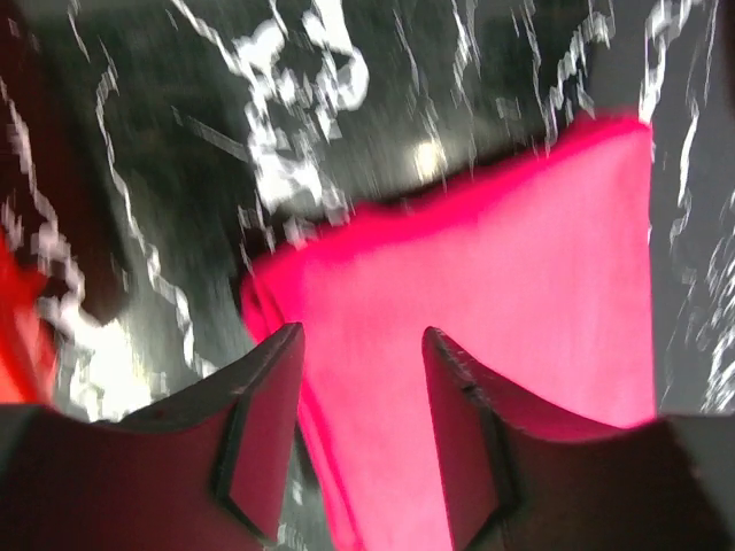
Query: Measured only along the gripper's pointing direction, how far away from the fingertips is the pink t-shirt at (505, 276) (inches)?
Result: Around 2.5 in.
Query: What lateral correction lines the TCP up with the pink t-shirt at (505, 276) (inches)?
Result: 2.7 in right.
